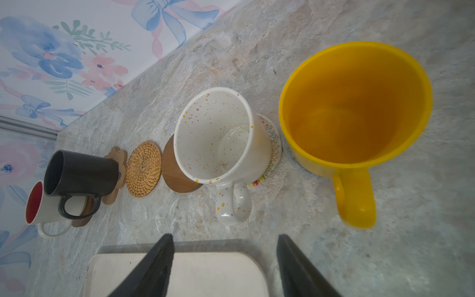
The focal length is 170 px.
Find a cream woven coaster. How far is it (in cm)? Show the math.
Pixel: (144, 164)
Edge pixels: (142, 196), (144, 142)
Apparent size = √((144 - 142)² + (196 - 142)²) = 54 px
Physical size ≈ 10.6 cm
Depth = focal length · physical size / apparent size = 170 · 10.6 / 54 = 33.4 cm
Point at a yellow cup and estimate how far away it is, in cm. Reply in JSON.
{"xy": [335, 107], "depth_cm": 18.7}
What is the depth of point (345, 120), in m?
0.183
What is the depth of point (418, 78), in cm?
9.4
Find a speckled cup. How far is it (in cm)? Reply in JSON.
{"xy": [221, 141], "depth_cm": 25.2}
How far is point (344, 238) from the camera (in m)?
0.173
